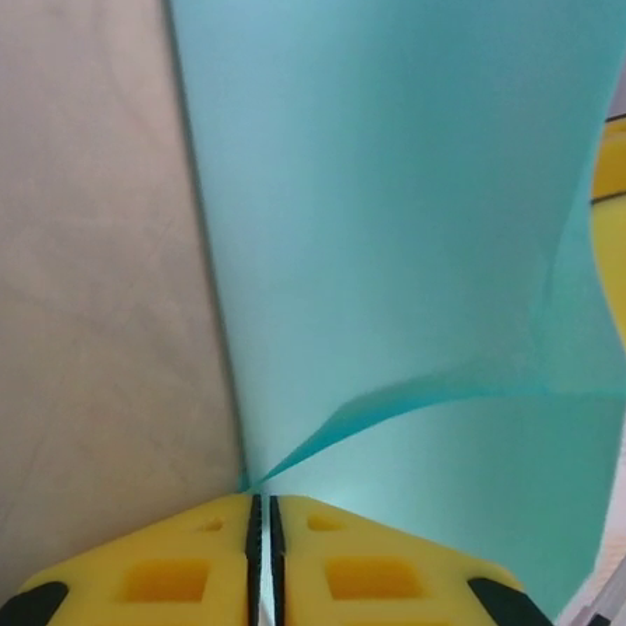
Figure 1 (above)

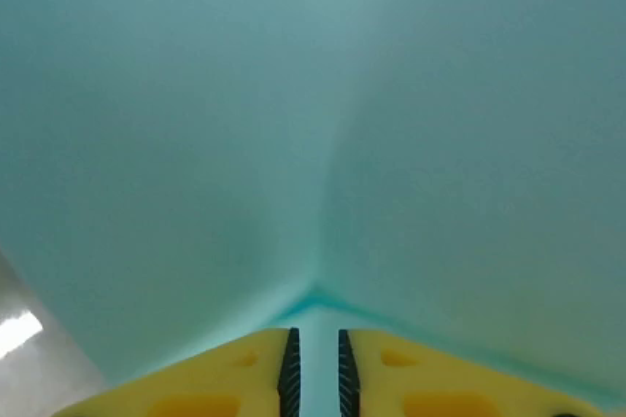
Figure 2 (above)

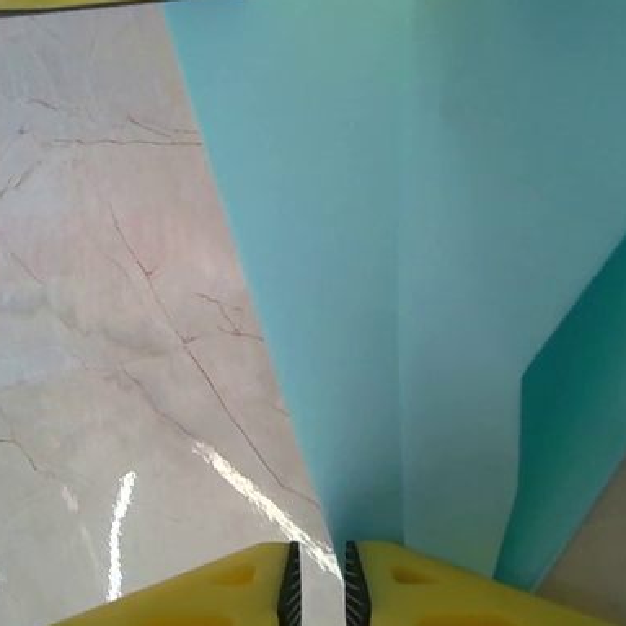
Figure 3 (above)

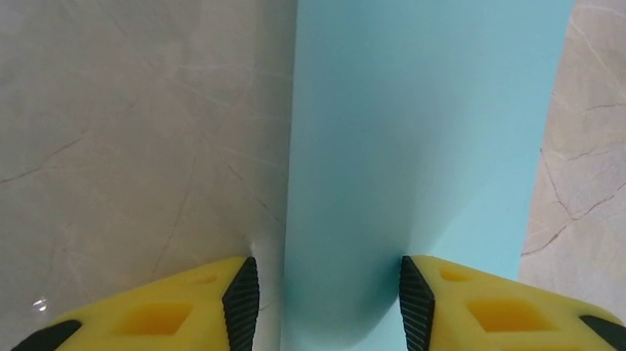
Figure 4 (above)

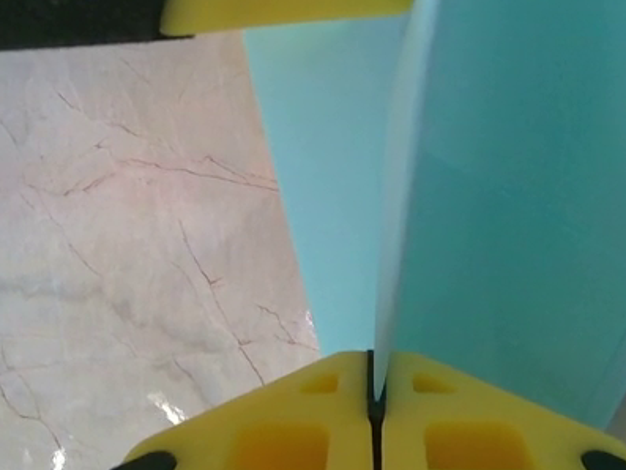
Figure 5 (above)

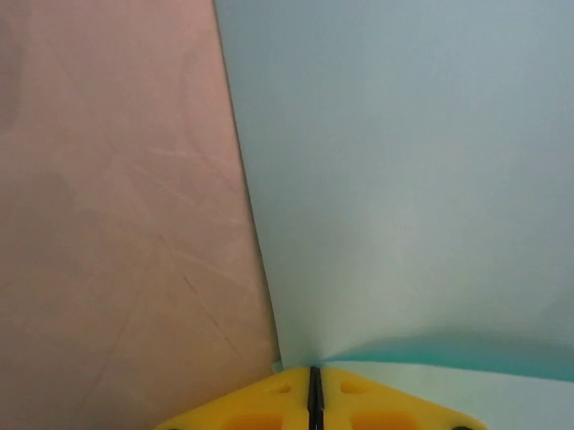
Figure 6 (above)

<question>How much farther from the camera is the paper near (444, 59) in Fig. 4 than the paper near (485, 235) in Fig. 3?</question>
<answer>25 millimeters</answer>
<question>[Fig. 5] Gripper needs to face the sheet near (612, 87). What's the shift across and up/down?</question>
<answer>right 34 millimeters, up 41 millimeters</answer>
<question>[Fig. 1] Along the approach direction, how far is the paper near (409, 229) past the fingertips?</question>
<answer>approximately 15 millimeters</answer>
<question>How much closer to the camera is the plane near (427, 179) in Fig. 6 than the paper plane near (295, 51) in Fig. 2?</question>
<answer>48 millimeters</answer>
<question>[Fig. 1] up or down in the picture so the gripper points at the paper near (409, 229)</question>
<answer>up</answer>
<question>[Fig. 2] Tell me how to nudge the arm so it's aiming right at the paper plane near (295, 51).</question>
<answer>left 5 millimeters, up 33 millimeters</answer>
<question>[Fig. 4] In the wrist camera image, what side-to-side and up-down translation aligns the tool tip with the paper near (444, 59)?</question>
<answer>right 28 millimeters, up 43 millimeters</answer>
